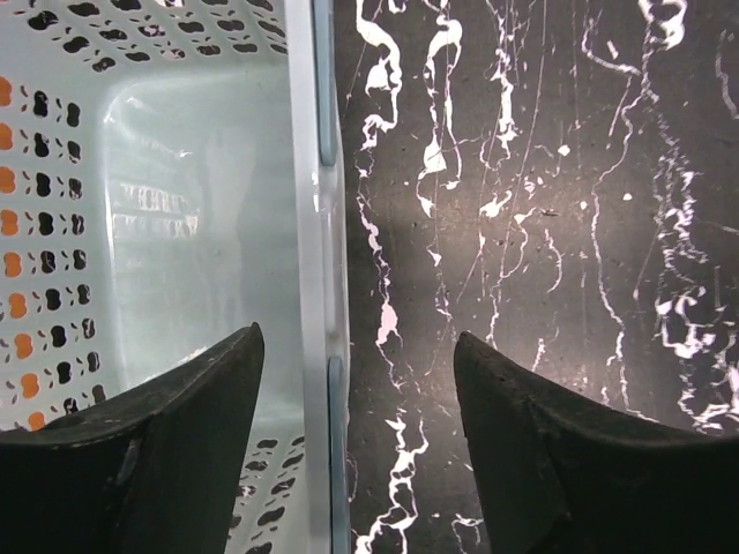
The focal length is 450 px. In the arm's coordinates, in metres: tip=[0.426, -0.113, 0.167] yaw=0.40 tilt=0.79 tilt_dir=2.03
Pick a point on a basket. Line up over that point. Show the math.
Basket: pixel (173, 172)
Going straight down, the gripper lands at: (374, 290)
Error right in the image ~ -0.133 m
Error up in the image ~ 0.077 m
Image right, in the arm's axes = (cos(yaw), sin(yaw)) = (cos(0.40), sin(0.40)) = (0.921, 0.389)
Image up, in the arm's axes = (-sin(yaw), cos(yaw)) = (-0.389, 0.921)
Move = error right * image right + error up * image up = -0.133 * (0.921, 0.389) + 0.077 * (-0.389, 0.921) = (-0.152, 0.019) m
Target = tip + move = (0.426, -0.113) + (-0.152, 0.019) = (0.274, -0.094) m
Distance to move = sqrt((-0.152)**2 + 0.019**2) = 0.153 m
Lined up before moving (within 0.02 m)? 0.153 >= 0.02, so no
